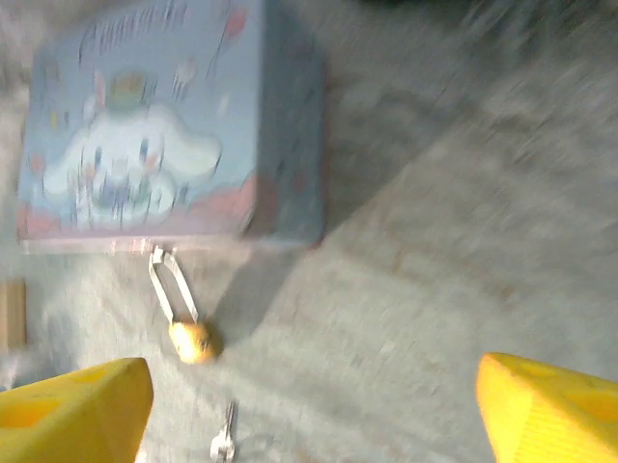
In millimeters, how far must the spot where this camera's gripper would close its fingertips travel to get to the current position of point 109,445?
46

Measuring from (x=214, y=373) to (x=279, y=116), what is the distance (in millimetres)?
165

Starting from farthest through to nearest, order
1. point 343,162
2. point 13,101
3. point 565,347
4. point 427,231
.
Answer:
1. point 13,101
2. point 343,162
3. point 427,231
4. point 565,347

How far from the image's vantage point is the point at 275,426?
216 millimetres

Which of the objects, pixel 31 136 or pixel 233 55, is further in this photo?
pixel 31 136

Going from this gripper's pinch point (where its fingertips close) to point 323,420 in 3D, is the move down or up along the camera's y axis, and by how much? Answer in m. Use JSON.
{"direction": "down", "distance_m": 0.067}

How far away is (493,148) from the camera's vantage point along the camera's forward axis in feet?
0.597

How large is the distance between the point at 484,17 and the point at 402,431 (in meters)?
0.213

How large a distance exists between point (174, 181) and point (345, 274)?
100mm

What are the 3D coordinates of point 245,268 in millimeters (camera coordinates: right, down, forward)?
(-41, 23, 238)

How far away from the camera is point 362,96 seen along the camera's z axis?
21.6 cm

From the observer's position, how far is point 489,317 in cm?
17.4

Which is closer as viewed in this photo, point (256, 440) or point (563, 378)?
point (563, 378)

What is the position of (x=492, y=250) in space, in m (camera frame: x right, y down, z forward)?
(0.086, 0.009, 0.177)

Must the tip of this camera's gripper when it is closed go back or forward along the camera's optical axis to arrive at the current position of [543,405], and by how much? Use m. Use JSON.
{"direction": "back", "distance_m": 0.025}

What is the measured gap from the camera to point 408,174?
0.652 ft

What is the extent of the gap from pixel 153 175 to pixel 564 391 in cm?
17.3

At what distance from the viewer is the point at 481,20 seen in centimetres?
19.2

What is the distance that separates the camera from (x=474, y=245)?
0.181 m

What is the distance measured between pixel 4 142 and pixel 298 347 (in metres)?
0.393

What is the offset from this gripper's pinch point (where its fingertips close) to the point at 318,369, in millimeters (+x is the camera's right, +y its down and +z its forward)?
(3, 41, 115)

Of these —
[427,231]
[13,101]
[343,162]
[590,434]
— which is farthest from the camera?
[13,101]

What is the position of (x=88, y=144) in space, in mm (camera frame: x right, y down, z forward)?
(-121, -48, 203)

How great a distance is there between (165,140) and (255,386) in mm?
148

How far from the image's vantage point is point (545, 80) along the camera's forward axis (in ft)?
0.576

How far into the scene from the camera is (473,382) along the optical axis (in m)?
0.174

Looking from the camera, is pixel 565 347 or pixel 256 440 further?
pixel 256 440
